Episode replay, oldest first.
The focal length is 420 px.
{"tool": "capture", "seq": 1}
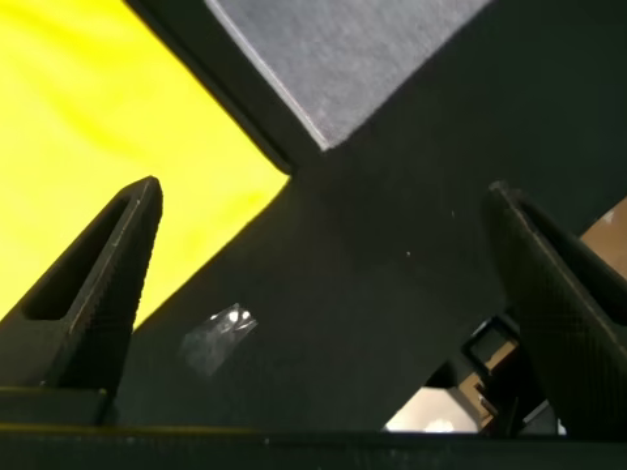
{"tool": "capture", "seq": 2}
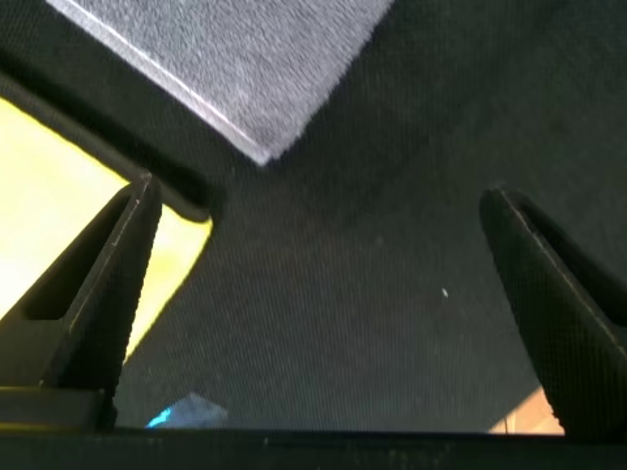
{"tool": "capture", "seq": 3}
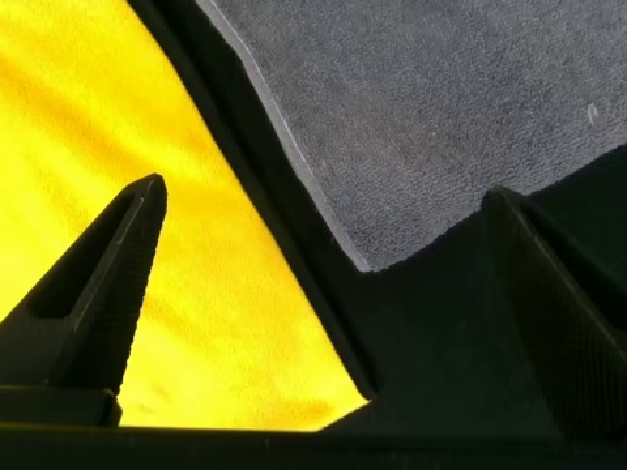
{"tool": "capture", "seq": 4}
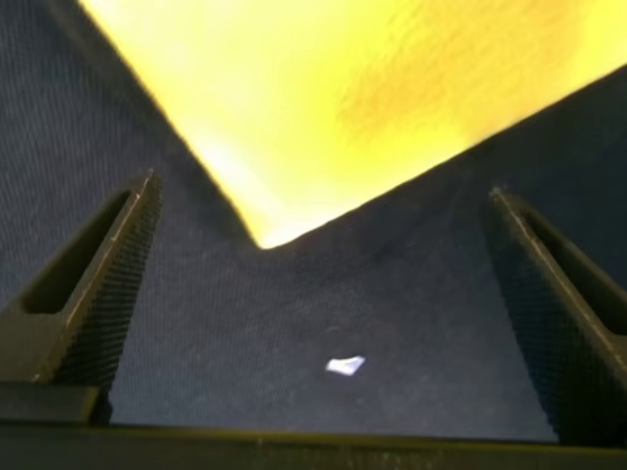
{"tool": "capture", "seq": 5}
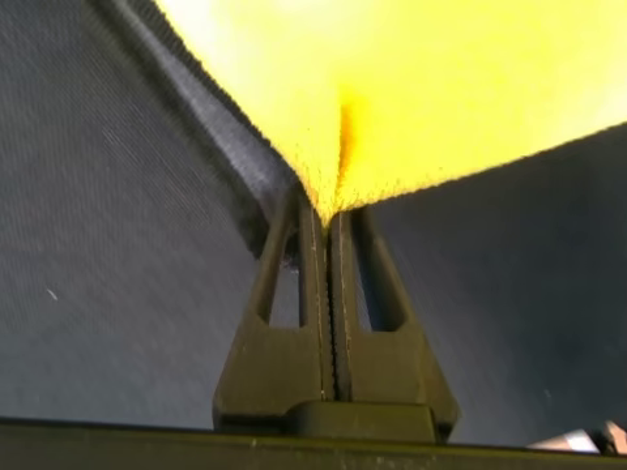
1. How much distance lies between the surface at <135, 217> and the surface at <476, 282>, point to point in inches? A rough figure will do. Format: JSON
{"estimate_in": 5}
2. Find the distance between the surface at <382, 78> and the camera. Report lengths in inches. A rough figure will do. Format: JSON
{"estimate_in": 5}
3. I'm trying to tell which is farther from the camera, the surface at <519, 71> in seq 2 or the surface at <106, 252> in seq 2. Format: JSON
{"estimate": "surface at <519, 71> in seq 2"}
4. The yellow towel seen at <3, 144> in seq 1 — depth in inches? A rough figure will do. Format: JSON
{"estimate_in": 11}
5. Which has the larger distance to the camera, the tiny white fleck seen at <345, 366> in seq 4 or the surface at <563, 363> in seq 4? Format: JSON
{"estimate": "tiny white fleck seen at <345, 366> in seq 4"}
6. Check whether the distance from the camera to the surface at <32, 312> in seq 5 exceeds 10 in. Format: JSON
{"estimate": false}
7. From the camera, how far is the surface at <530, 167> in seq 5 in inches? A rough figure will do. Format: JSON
{"estimate_in": 6}
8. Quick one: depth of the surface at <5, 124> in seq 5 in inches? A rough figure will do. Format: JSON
{"estimate_in": 5}
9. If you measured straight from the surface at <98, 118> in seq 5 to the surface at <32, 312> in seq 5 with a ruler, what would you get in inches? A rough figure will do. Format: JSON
{"estimate_in": 4}
